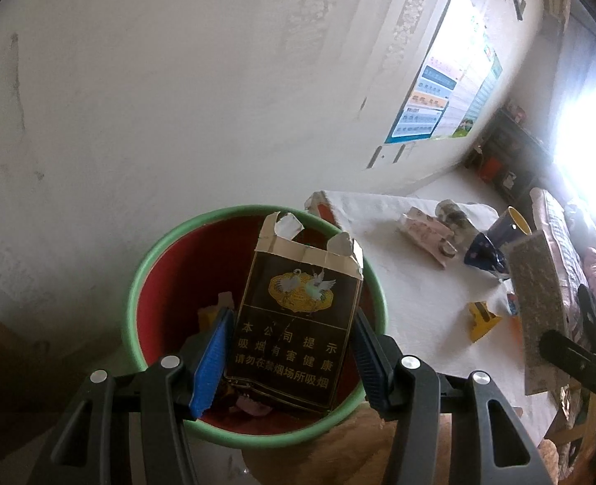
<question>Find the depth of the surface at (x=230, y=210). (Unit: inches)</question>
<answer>10.7 in</answer>
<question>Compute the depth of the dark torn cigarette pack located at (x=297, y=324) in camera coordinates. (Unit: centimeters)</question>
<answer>10.0 cm</answer>
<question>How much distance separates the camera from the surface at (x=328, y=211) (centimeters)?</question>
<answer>34.7 cm</answer>
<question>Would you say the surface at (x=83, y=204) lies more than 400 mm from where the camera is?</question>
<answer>no</answer>
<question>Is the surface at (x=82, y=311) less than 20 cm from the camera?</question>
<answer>no</answer>
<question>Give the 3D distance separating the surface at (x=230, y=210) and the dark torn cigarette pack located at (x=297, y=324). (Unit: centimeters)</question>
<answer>19.8 cm</answer>
